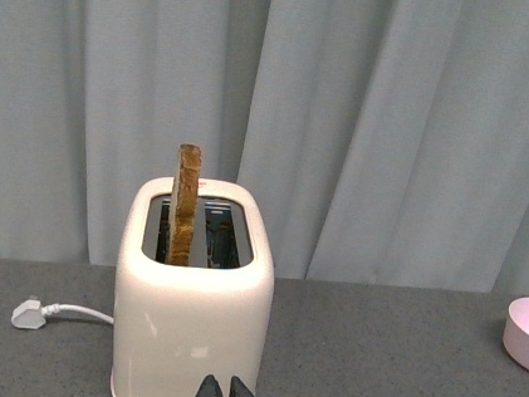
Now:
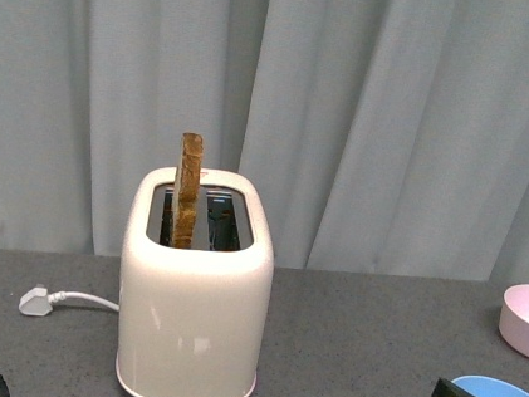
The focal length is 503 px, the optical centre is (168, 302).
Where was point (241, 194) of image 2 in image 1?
[241, 206]
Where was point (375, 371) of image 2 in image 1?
[377, 387]
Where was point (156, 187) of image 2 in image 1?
[152, 199]
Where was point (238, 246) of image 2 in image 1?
[237, 262]
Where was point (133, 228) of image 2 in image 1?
[129, 242]
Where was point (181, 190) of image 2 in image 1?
[178, 205]
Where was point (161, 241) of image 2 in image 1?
[157, 255]
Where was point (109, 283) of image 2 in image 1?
[105, 294]
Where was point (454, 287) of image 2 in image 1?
[456, 298]
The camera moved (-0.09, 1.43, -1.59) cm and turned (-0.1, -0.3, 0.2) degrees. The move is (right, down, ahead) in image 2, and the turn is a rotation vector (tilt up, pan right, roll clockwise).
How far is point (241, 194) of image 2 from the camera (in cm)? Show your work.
Same point in image 1: (241, 206)
Lens distortion: small
Without the rotation = (241, 206) rotated by (0.1, 0.3, -0.2) degrees = (243, 205)
Parallax in y = 205 - 194 = 11 px
Pixels from centre = 205 - 302 = -97 px
Depth = (focal length * move down - pixels from centre * move ahead) / parallax = (503 * 1.43 - (-97) * (-1.59)) / 11 = (719.29 - 154.23) / 11 = 565.06 / 11 = 51.4 cm
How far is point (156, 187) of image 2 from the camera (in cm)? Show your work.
Same point in image 1: (152, 199)
Lens distortion: small
Without the rotation = (152, 199) rotated by (0.1, 0.3, -0.2) degrees = (154, 198)
Parallax in y = 198 - 187 = 11 px
Pixels from centre = 198 - 302 = -104 px
Depth = (focal length * move down - pixels from centre * move ahead) / parallax = (503 * 1.43 - (-104) * (-1.59)) / 11 = (719.29 - 165.36) / 11 = 553.93 / 11 = 50.4 cm
